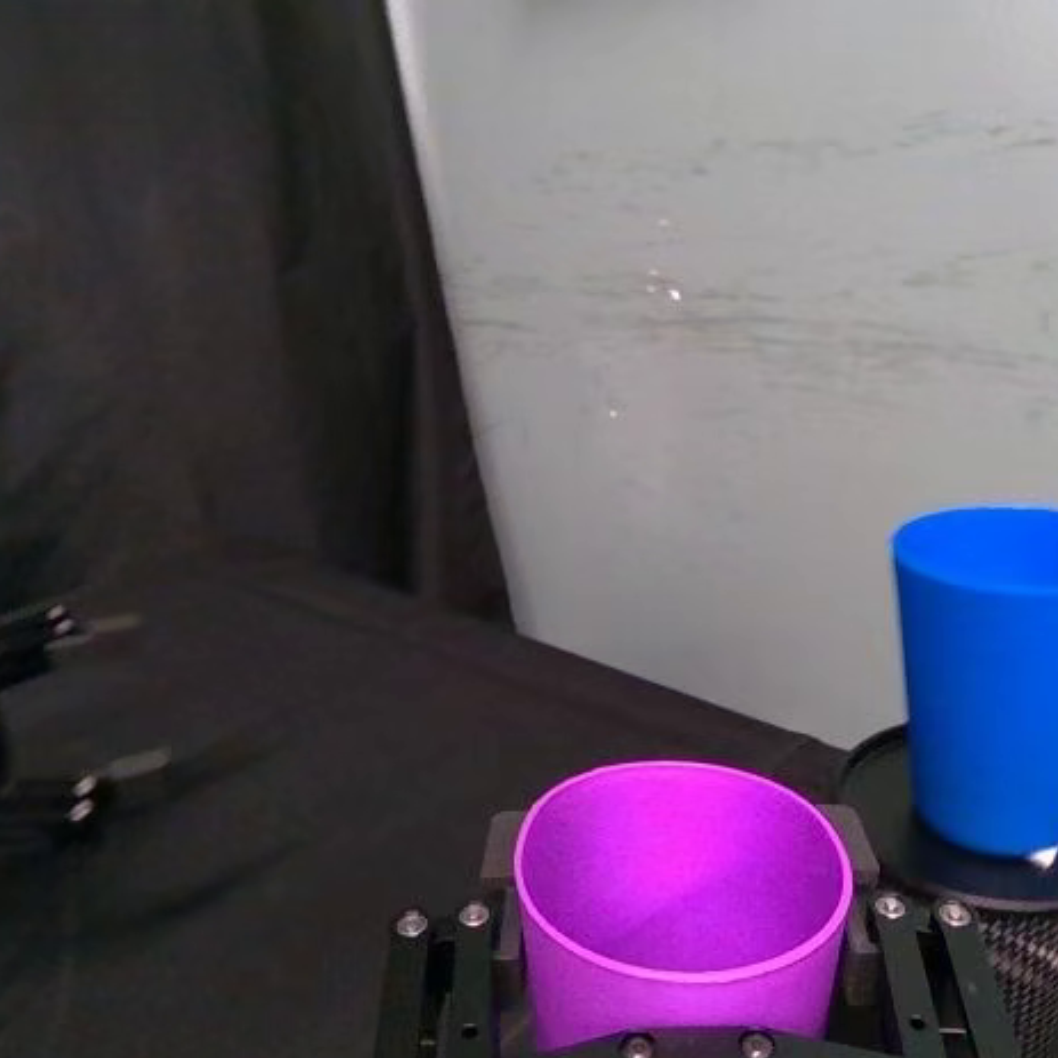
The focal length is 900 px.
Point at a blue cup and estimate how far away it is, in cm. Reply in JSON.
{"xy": [1018, 595], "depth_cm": 20.4}
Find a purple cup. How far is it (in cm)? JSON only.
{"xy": [684, 885], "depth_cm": 16.7}
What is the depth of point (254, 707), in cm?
53.6
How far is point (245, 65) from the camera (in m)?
0.74
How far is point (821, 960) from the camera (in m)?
0.13
